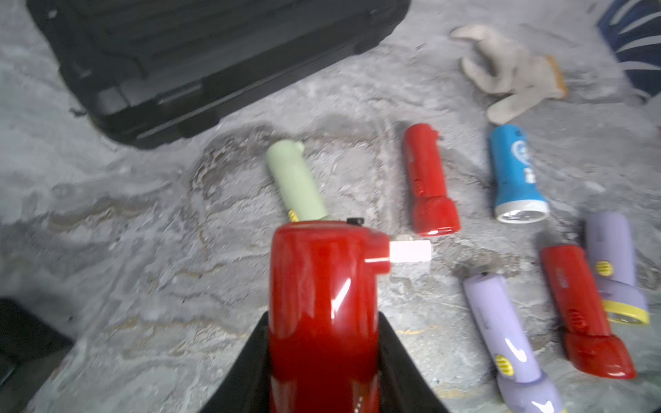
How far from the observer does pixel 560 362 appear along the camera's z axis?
0.258 m

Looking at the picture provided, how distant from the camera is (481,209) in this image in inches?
11.52

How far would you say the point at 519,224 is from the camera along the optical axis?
29.7cm

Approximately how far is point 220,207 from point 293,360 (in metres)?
0.199

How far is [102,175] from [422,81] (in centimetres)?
39.2

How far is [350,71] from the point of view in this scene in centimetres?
30.8

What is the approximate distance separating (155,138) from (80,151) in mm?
88

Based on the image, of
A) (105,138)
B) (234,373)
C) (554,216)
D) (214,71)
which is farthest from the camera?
(554,216)

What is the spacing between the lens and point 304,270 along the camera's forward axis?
0.223 ft

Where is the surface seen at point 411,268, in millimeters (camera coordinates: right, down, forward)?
(96, 77, 257)

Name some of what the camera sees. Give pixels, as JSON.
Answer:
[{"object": "white plug", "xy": [409, 252]}]

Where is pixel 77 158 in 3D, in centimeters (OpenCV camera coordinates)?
(-24.4, -3.4, 22.6)

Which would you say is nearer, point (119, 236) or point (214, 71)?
point (214, 71)

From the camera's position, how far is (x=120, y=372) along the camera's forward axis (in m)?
0.191

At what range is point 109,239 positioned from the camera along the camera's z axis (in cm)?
21.4

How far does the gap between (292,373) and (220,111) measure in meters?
0.234

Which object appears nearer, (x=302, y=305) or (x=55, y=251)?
(x=302, y=305)

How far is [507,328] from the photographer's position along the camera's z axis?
0.729ft
